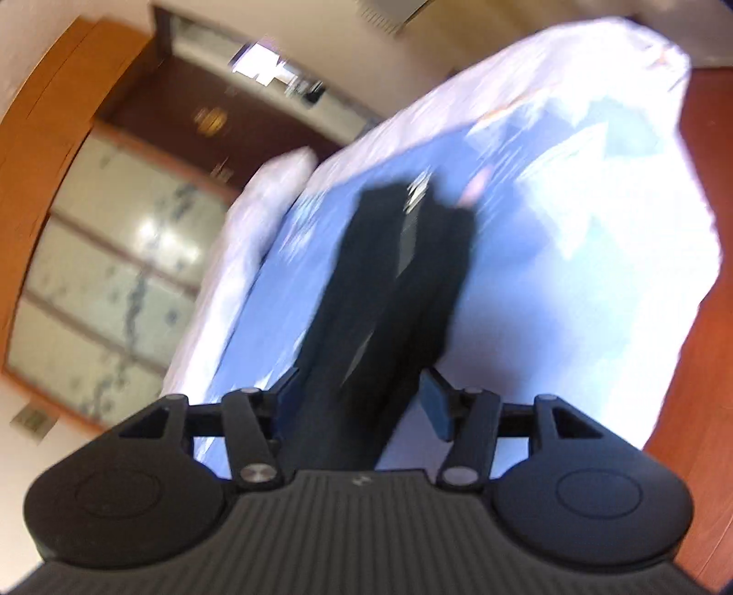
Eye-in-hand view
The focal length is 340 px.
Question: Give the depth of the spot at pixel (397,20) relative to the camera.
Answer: 106 centimetres, roughly.

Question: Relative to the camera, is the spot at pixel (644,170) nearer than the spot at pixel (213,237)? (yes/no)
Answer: yes

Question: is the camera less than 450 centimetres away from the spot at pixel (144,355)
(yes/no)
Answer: yes

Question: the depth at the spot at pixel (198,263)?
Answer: About 208 centimetres.

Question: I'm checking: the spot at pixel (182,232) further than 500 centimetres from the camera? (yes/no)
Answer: no

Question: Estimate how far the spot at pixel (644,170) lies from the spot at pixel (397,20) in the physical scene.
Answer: About 140 centimetres.

